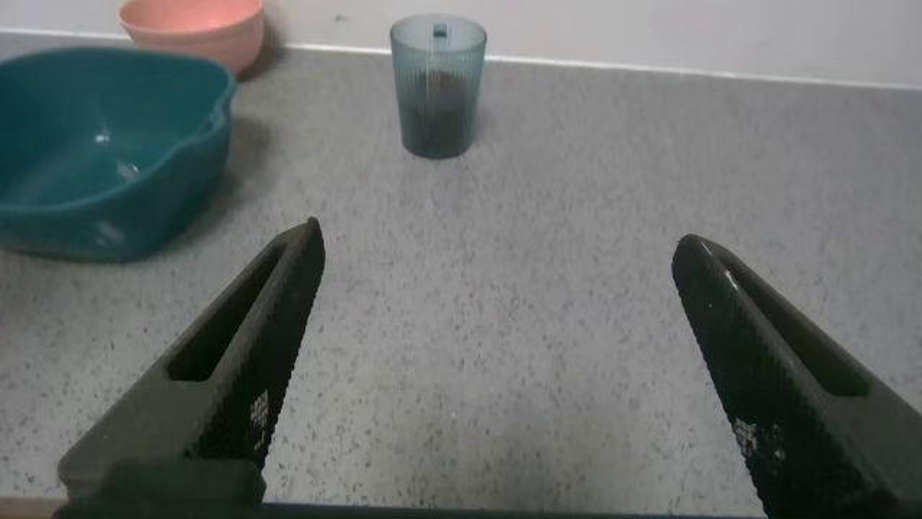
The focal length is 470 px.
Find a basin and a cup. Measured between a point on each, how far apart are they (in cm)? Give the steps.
Basin: pixel (100, 144), depth ≈ 43.8 cm
Cup: pixel (438, 87), depth ≈ 40.4 cm
Offset in the image plane ≈ 32.5 cm
Depth offset = 43.8 − 40.4 = 3.4 cm
Distance = √(offset in the image plane² + depth offset²) = √(32.5² + 3.4²) = 32.7 cm
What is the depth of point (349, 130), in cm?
48.0
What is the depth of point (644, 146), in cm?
47.6
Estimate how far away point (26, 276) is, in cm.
33.4
